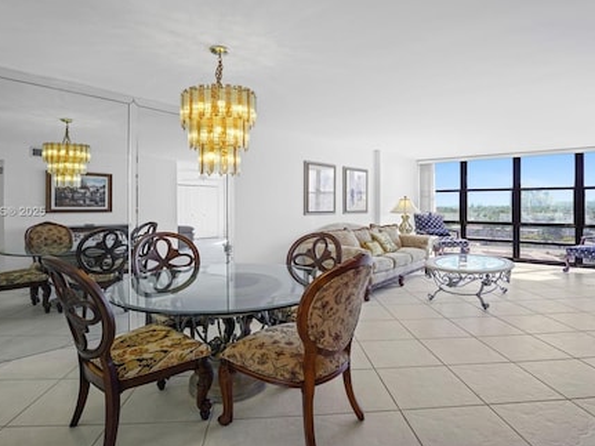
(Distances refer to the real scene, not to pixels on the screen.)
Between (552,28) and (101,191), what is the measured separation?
369 cm

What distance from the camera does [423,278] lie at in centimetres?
602

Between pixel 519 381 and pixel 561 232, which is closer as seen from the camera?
pixel 519 381

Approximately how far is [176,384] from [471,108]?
153 inches

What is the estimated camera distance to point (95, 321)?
180 centimetres

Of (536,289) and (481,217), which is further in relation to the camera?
(481,217)

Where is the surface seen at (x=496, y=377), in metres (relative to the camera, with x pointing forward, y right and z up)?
(2.52, 1.34, -1.03)

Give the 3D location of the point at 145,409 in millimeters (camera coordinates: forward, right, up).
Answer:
(2223, -861, -1060)

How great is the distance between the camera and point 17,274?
3.17 m

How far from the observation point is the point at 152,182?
149 inches

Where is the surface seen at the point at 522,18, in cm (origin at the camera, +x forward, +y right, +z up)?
(212, 131, 119)

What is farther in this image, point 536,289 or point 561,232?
point 561,232

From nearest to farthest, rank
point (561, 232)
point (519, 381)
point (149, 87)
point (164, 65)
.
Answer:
point (519, 381), point (164, 65), point (149, 87), point (561, 232)

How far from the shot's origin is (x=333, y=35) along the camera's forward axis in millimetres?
2358

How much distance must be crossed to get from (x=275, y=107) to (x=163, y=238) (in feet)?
5.88

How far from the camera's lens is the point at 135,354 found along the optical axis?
1917mm

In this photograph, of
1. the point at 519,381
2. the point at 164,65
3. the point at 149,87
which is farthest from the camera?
the point at 149,87

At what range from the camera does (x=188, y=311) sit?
1.91 meters

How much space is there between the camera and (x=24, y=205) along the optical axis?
3103mm

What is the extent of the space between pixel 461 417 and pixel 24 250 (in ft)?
11.1

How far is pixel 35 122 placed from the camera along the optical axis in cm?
314

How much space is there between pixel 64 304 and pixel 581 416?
9.06 ft

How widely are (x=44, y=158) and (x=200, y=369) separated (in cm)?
231
